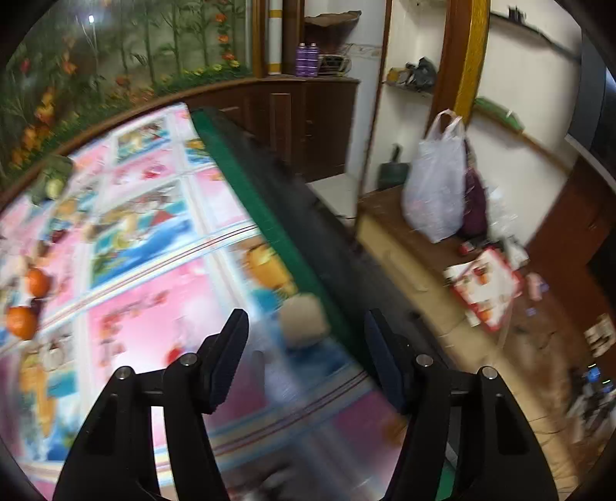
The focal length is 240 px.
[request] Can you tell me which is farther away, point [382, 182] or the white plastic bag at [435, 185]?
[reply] point [382, 182]
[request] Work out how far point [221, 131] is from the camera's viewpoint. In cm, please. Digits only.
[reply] 34.3
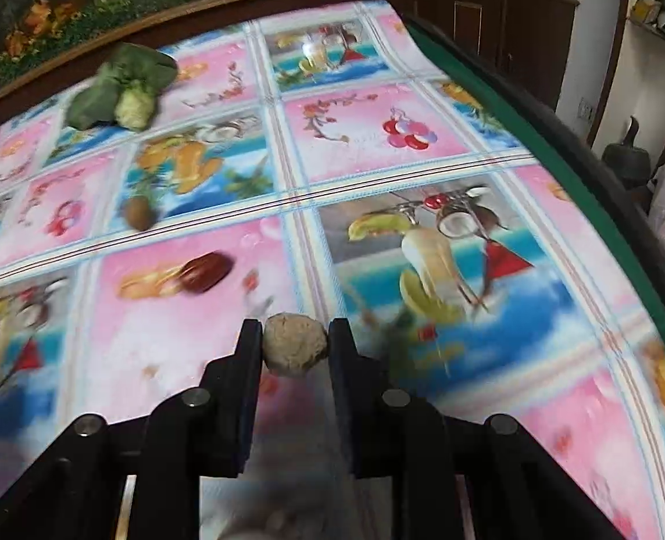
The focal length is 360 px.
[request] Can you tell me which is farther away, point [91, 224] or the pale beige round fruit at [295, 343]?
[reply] point [91, 224]
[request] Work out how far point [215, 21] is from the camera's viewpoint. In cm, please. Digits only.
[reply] 84.6
